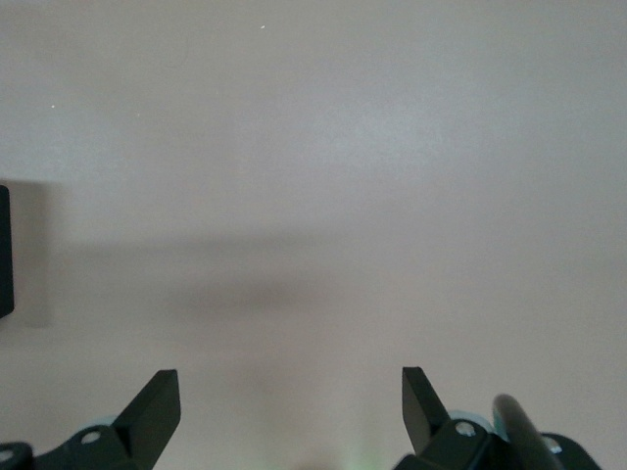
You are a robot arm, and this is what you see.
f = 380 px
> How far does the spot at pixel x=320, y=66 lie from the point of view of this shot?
Depth: 59.1 centimetres.
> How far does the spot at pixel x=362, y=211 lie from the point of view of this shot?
Depth: 62.3 centimetres.
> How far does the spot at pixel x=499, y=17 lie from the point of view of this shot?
Depth: 57.3 centimetres.
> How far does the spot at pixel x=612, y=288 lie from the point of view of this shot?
Depth: 63.1 centimetres.
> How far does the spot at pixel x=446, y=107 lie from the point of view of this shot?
Depth: 59.5 centimetres.
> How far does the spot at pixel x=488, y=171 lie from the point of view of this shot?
Depth: 60.8 centimetres.
